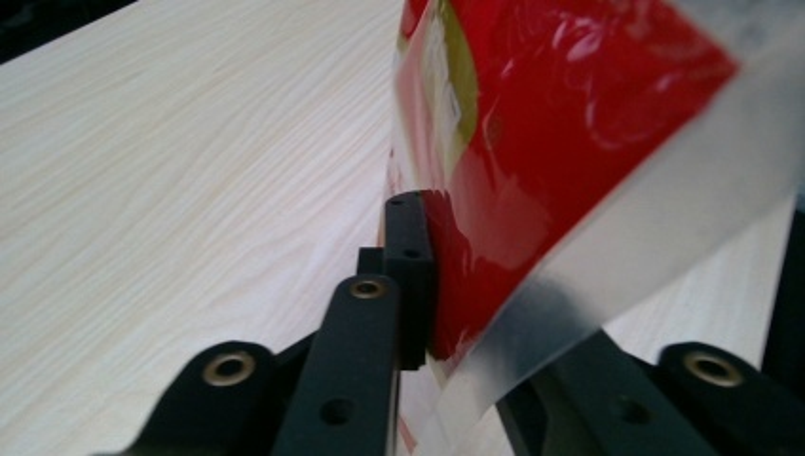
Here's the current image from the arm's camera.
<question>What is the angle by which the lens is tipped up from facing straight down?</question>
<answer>35°</answer>
